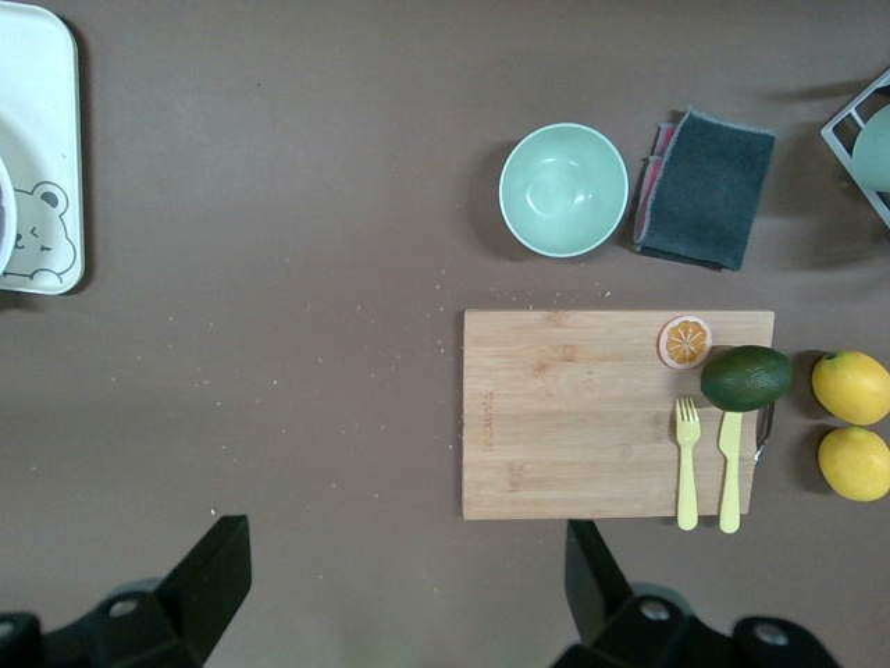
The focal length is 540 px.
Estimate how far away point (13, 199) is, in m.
0.52
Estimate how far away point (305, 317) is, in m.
0.56
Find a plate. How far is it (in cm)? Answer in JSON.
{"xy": [38, 49], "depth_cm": 50.2}
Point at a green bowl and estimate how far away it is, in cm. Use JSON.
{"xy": [563, 177], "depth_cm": 52.7}
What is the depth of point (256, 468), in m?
0.60
